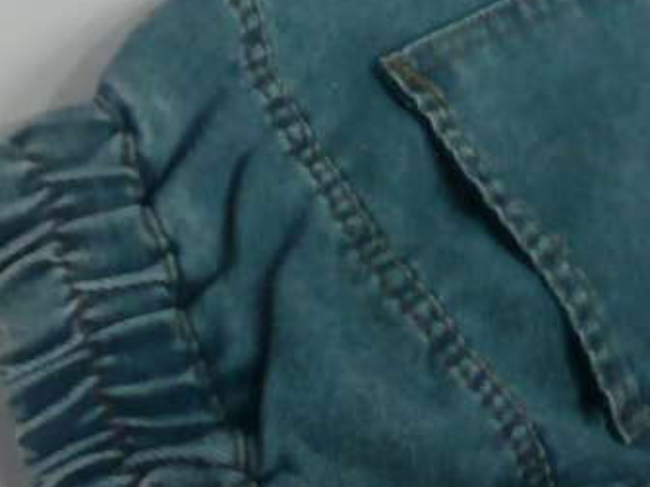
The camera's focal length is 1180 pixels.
### Tell me whether pixel (62, 358) is closer to the camera than pixel (279, 198).
yes

### I want to know how far pixel (265, 314) is from the camera. Use a full sentence.
Pixel (265, 314) appears at a camera distance of 259 mm.

### From this vantage point, how far off is pixel (298, 238)? Use a full sentence.
The depth of pixel (298, 238) is 273 mm.

### How far away from the viewer does pixel (10, 16) sit? Use a full sentence.
From the look of it, pixel (10, 16) is 279 mm from the camera.

### Guess how far pixel (345, 466) is from the lens. Use a full sentence.
From the lens, pixel (345, 466) is about 247 mm away.

### Could you estimate how far pixel (395, 414) is from the camera? Use a full sentence.
The distance from the camera to pixel (395, 414) comes out to 256 mm.

### Length of the straight line joining pixel (395, 414) and pixel (62, 358)? Use a full sentence.
Between pixel (395, 414) and pixel (62, 358), the distance is 72 mm.

